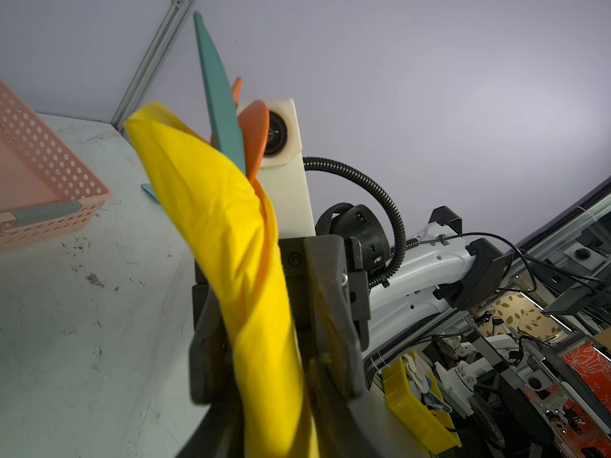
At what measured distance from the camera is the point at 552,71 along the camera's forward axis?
582 mm

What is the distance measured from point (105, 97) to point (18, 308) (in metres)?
0.577

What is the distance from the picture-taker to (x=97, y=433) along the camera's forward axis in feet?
0.874

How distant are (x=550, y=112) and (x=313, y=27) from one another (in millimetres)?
550

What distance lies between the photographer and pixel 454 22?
1.903ft

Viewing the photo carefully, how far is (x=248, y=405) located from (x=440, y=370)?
1.423m

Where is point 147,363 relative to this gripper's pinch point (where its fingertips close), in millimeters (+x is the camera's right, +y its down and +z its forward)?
(-217, 131, 258)

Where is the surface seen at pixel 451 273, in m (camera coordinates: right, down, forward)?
(0.172, 0.049, 0.324)

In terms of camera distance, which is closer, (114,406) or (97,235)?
(114,406)

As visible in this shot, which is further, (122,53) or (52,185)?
(122,53)

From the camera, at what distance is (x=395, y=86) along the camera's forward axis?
2.052 feet

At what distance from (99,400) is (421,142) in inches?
29.34

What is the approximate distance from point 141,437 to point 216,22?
2.630 feet

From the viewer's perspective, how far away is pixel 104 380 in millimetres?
300

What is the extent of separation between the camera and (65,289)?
0.330 m

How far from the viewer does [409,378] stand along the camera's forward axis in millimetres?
807

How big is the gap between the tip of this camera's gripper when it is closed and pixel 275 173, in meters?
0.093

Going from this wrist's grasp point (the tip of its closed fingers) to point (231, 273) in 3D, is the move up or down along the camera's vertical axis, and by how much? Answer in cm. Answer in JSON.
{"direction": "up", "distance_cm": 3.8}

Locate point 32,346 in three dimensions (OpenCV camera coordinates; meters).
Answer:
(-0.311, 0.125, 0.268)

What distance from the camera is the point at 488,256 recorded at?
31.4cm

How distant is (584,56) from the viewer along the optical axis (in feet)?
1.868

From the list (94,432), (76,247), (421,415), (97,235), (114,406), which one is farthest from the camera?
(421,415)

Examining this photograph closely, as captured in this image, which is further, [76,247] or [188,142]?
[76,247]

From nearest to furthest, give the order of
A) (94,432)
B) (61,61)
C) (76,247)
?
1. (94,432)
2. (76,247)
3. (61,61)

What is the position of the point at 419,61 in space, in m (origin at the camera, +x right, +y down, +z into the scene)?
(0.256, -0.358, 0.607)

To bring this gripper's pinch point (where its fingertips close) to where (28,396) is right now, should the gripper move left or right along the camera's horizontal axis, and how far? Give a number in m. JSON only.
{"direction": "left", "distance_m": 0.276}

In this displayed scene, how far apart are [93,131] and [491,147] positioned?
961mm
